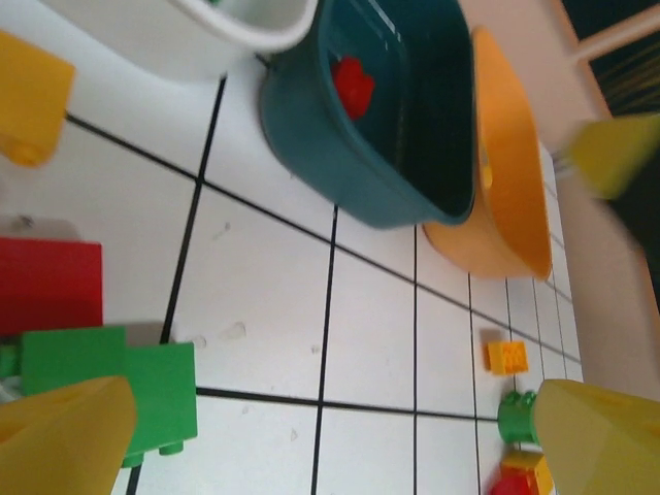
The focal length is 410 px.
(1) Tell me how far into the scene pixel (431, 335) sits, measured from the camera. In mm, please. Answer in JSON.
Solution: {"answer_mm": 339}
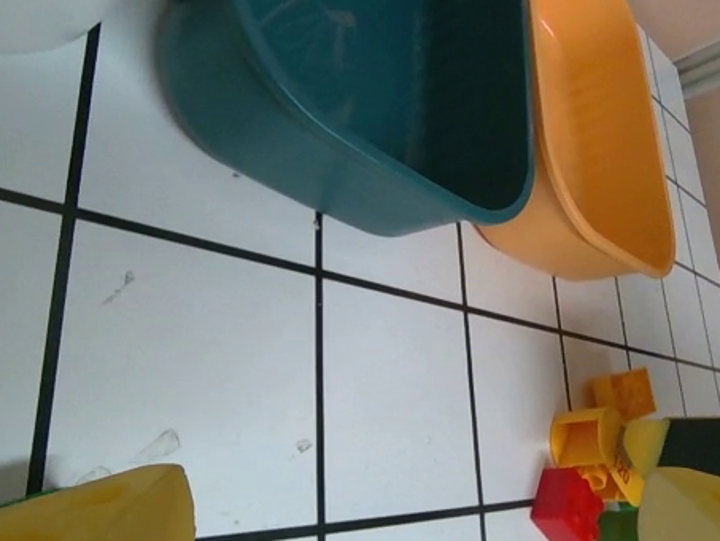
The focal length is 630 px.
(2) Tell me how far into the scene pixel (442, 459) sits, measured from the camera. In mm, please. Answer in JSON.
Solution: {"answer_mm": 290}
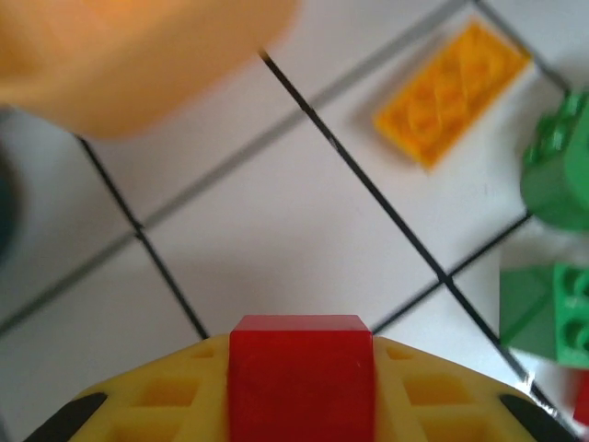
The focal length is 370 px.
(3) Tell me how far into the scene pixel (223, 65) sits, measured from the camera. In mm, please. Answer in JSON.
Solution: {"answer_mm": 165}
